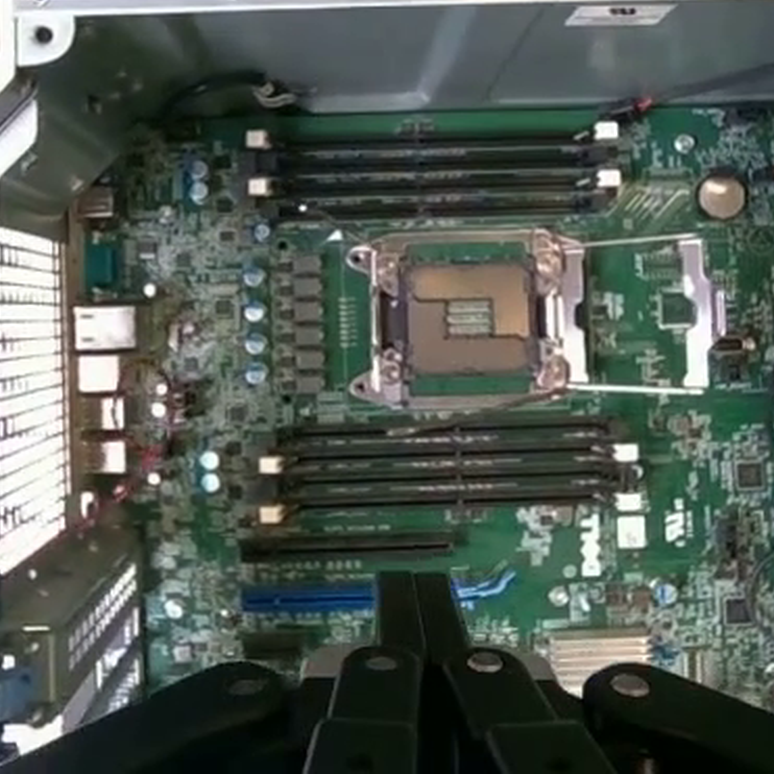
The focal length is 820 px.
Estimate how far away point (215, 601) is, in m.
0.352
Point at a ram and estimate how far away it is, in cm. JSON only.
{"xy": [439, 186], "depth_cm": 35.9}
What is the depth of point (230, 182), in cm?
36.0
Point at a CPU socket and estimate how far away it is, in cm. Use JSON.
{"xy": [468, 320], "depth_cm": 35.7}
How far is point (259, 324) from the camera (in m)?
0.357
